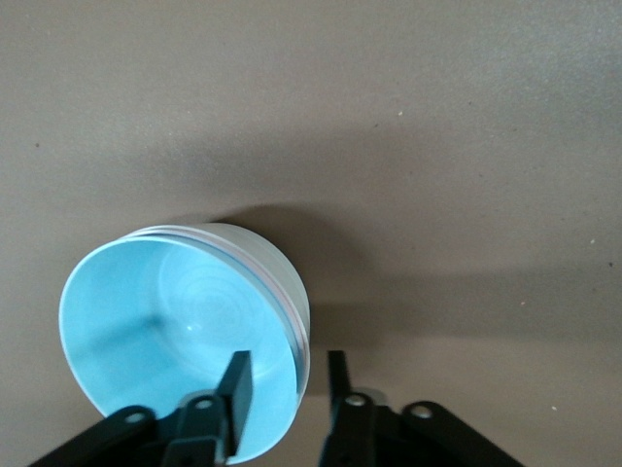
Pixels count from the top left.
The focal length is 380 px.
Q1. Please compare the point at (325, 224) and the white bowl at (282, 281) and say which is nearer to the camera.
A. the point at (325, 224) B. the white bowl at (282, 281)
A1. B.

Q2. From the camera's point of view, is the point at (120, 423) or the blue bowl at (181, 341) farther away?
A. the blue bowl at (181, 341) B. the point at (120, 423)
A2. A.

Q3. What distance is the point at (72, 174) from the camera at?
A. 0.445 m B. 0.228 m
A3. B.

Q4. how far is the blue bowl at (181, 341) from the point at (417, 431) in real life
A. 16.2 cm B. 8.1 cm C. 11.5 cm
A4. A.

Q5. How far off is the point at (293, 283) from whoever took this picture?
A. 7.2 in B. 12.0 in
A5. A.

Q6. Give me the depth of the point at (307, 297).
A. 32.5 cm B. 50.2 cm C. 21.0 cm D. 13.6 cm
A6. C.

